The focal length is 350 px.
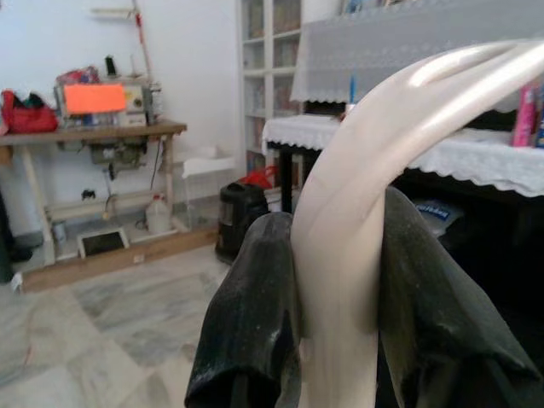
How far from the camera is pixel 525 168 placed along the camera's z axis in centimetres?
91.2

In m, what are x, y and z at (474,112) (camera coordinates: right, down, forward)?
(0.038, -0.017, 0.062)

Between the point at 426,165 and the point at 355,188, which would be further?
the point at 426,165

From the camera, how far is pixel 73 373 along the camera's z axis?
3.497 feet

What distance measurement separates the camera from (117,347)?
3.819ft

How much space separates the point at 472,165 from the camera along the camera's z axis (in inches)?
39.17

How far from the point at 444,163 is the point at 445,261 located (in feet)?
3.66

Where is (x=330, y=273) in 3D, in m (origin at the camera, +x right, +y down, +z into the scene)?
(0.012, 0.014, 0.071)

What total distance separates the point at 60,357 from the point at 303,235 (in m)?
1.36

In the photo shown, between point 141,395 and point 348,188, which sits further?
point 141,395

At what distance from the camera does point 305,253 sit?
0.232 feet

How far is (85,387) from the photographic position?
1.02m

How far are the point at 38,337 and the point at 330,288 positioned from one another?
1481 millimetres

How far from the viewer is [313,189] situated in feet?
0.23

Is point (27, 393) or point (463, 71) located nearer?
point (463, 71)

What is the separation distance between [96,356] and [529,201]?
1394 mm

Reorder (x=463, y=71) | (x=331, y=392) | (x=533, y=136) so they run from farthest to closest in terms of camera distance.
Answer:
(x=533, y=136) > (x=331, y=392) > (x=463, y=71)

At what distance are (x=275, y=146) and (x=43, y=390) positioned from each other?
1.26 m

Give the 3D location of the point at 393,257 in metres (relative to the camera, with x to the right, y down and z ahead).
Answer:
(0.024, 0.010, 0.067)

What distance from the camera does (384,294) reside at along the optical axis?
0.228 feet

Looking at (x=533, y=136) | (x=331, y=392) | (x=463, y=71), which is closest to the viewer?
(x=463, y=71)

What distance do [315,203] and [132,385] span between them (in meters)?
1.19

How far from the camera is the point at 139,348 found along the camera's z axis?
1.16m
